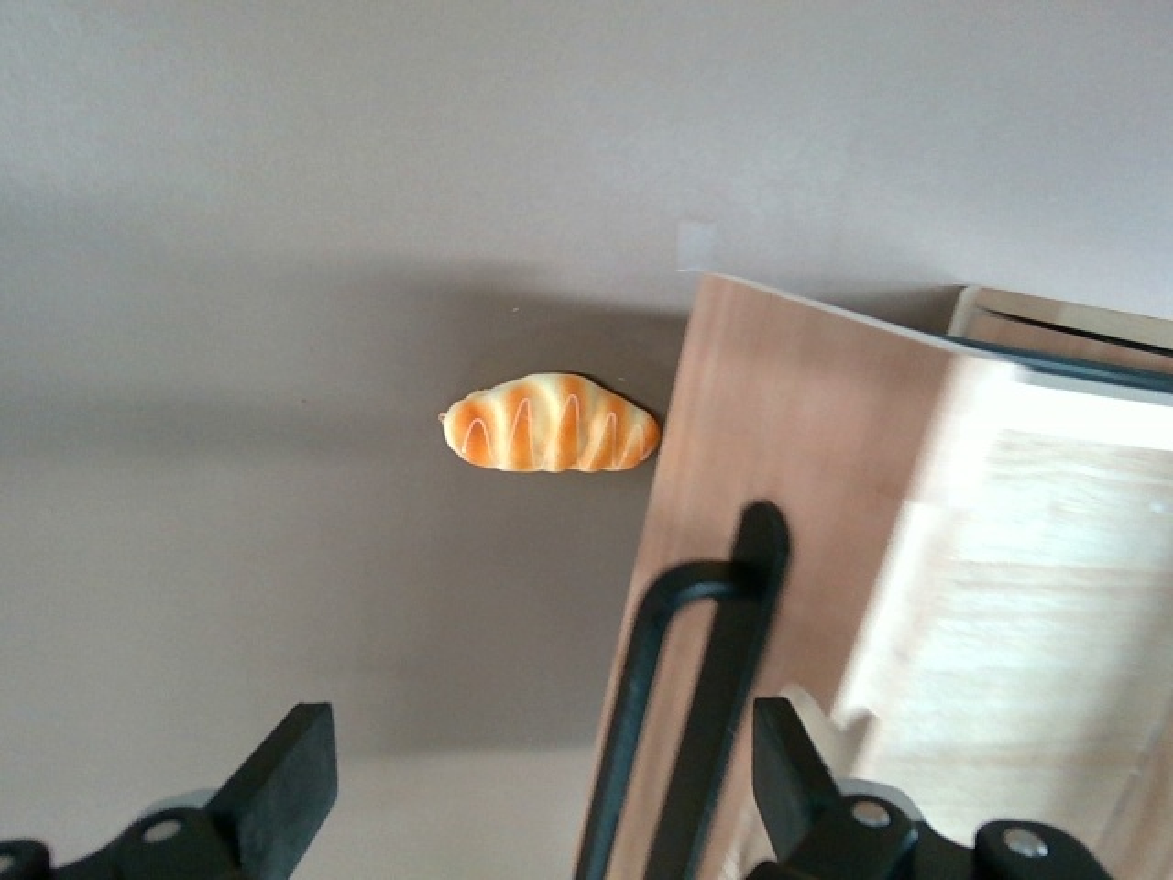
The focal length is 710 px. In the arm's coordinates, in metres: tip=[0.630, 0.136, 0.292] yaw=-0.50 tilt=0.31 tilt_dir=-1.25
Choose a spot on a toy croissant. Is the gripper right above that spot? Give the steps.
Toy croissant: pixel (550, 422)
Going straight down, the gripper lands at: (458, 365)
Gap right in the picture ≈ 0.049 m
Gap up in the picture ≈ -0.029 m
Picture right, in the arm's axes = (cos(yaw), sin(yaw)) = (cos(-0.50), sin(-0.50)) = (0.878, -0.479)
Picture up, in the arm's axes = (-sin(yaw), cos(yaw)) = (0.479, 0.878)
Move = gap right × picture right + gap up × picture up = 0.049 × (0.878, -0.479) + (-0.029) × (0.479, 0.878) = (0.029, -0.049) m
New position = tip + move = (0.630, 0.136) + (0.029, -0.049) = (0.659, 0.087) m
Length of the move = √(0.029² + (-0.049)²) = 0.057 m
Lined up (within 0.02 m)? 0.057 ≥ 0.02, so no
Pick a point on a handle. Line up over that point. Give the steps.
Handle: pixel (646, 668)
Going straight down, the gripper lands at: (458, 365)
Gap right in the picture ≈ 0.036 m
Gap up in the picture ≈ -0.028 m
Picture right, in the arm's axes = (cos(yaw), sin(yaw)) = (cos(-0.50), sin(-0.50)) = (0.878, -0.479)
Picture up, in the arm's axes = (-sin(yaw), cos(yaw)) = (0.479, 0.878)
Move = gap right × picture right + gap up × picture up = 0.036 × (0.878, -0.479) + (-0.028) × (0.479, 0.878) = (0.018, -0.042) m
New position = tip + move = (0.630, 0.136) + (0.018, -0.042) = (0.648, 0.094) m
Length of the move = √(0.018² + (-0.042)²) = 0.046 m
Lined up before moving (within 0.02 m)? 0.046 ≥ 0.02, so no
